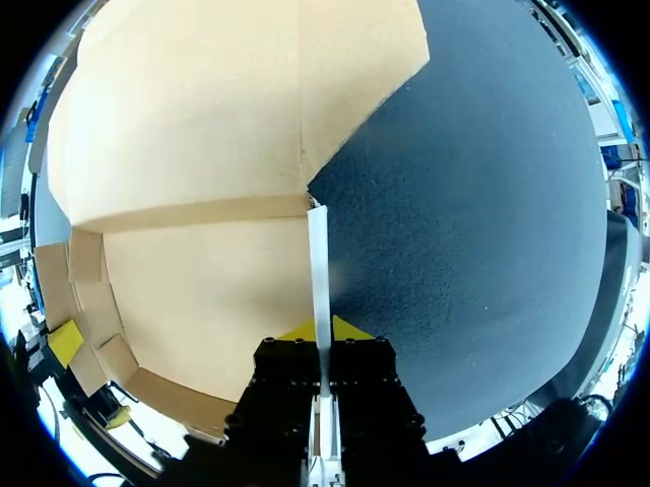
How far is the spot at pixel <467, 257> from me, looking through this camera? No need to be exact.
roughly 10 centimeters
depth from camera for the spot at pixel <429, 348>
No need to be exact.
roughly 11 centimeters
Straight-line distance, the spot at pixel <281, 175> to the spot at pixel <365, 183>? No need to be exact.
roughly 4 centimeters
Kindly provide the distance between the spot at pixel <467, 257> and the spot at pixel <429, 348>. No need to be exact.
roughly 6 centimeters
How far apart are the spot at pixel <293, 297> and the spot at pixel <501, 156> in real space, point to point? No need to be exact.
roughly 15 centimeters
